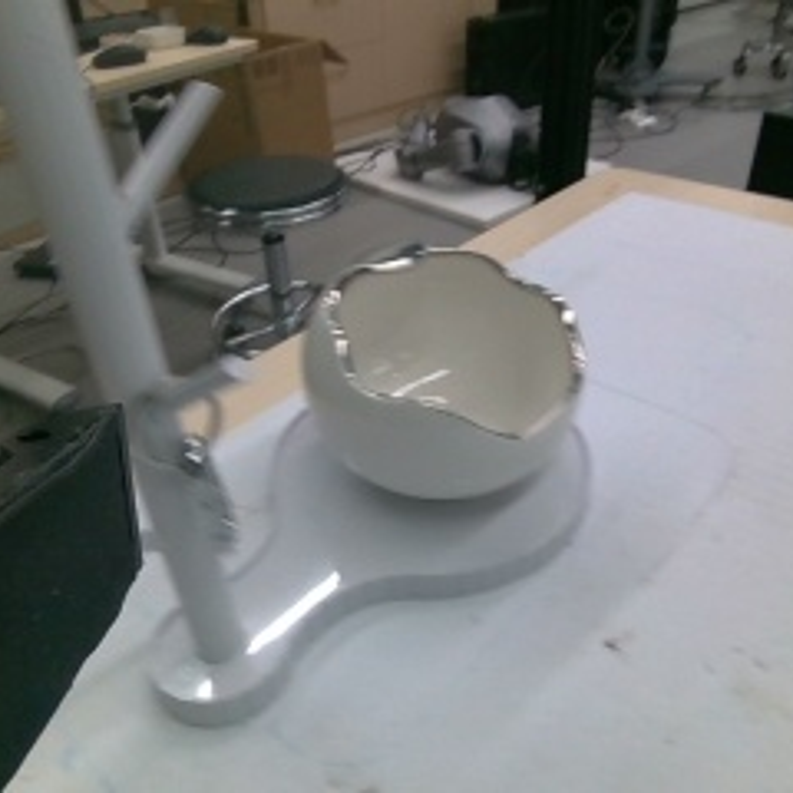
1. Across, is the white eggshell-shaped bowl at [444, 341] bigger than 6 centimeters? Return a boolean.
True
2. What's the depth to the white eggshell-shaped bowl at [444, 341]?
388 millimeters
